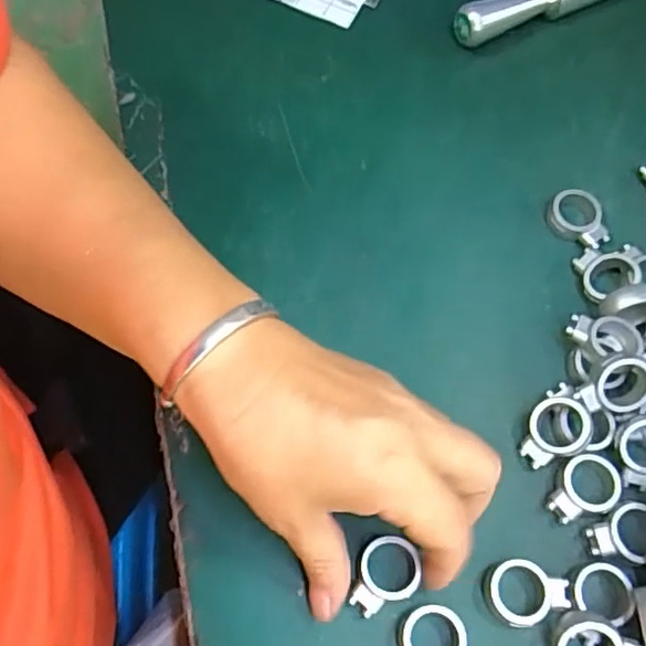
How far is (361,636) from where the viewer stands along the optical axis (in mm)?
264

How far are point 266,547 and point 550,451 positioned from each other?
132mm

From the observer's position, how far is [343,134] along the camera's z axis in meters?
0.363

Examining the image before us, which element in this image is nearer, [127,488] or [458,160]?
[458,160]

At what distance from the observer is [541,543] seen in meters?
0.286

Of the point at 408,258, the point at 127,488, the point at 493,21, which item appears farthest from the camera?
the point at 127,488

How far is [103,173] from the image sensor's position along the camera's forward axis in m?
0.262

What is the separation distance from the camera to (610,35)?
1.341 feet

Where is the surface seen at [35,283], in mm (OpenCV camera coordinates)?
(-116, -16, 264)

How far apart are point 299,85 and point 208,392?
8.75 inches

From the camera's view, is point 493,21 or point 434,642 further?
point 493,21

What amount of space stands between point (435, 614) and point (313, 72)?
0.292m

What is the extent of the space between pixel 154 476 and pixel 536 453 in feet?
0.998

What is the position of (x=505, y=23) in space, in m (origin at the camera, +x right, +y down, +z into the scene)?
(0.106, -0.174, 0.394)

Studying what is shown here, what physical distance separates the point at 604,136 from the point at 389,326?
0.170 meters

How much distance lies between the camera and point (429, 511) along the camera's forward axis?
0.227m

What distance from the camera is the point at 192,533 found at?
277mm

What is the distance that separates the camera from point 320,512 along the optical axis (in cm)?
23.3

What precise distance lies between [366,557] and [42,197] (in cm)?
19.1

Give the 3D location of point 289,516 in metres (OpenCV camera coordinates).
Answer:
(-0.012, 0.071, 0.236)

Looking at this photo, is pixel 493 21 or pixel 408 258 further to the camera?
pixel 493 21

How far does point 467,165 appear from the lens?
1.202 ft

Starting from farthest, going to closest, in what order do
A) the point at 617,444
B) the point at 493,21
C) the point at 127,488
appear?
the point at 127,488, the point at 493,21, the point at 617,444
